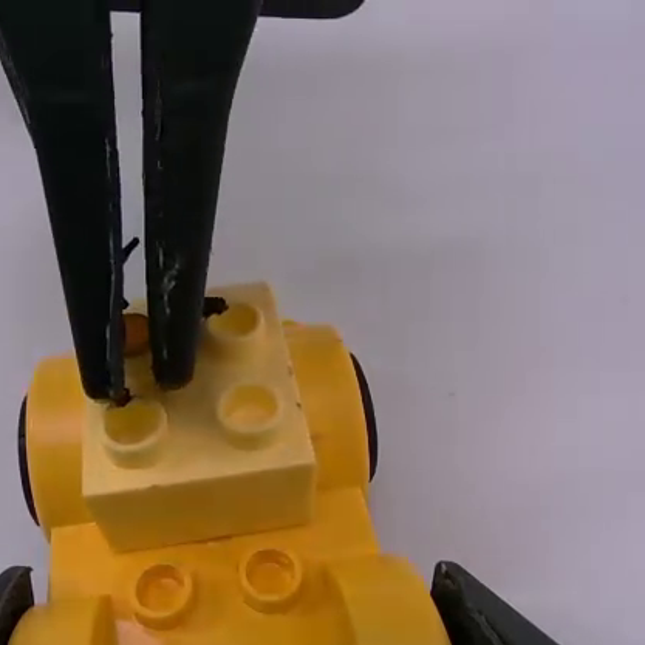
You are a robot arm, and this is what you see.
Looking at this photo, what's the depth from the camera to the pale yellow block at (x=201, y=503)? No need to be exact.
The camera is separated from the pale yellow block at (x=201, y=503) by 9cm.
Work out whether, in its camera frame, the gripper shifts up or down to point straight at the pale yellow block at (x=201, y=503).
Per the wrist feed, pointing the jaws at the pale yellow block at (x=201, y=503) needs a move up.
